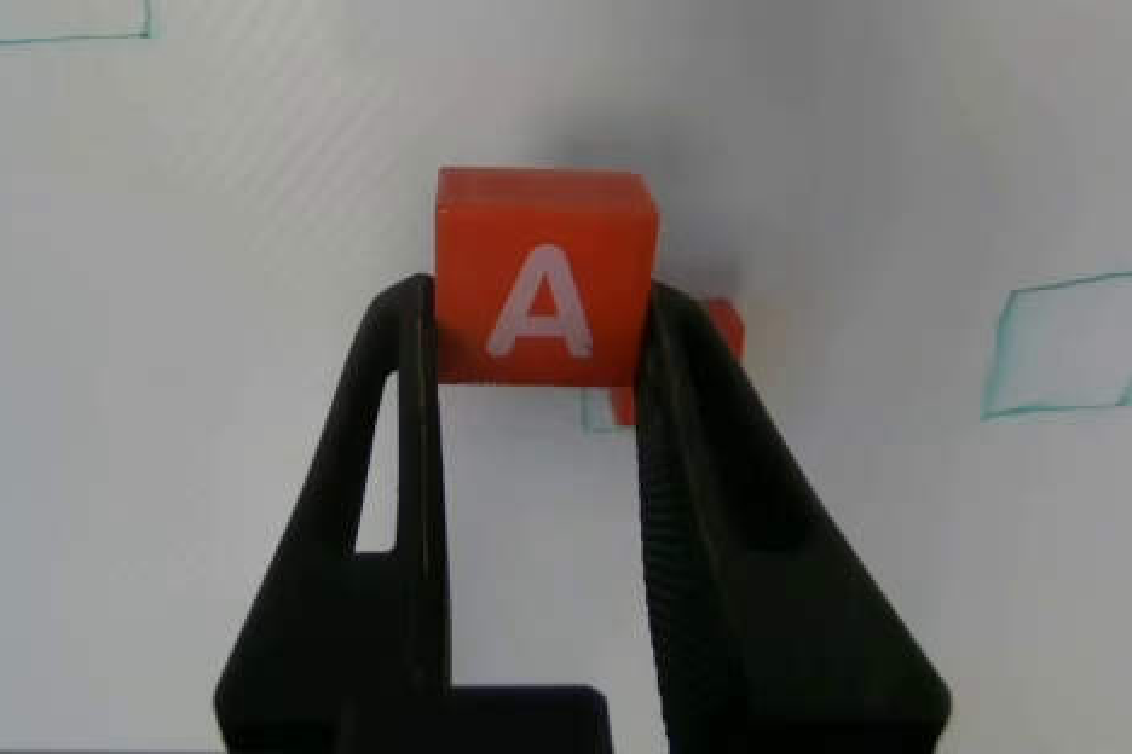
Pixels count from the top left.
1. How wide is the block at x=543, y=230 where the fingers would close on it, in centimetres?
about 3 centimetres
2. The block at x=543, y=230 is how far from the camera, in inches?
about 4 inches
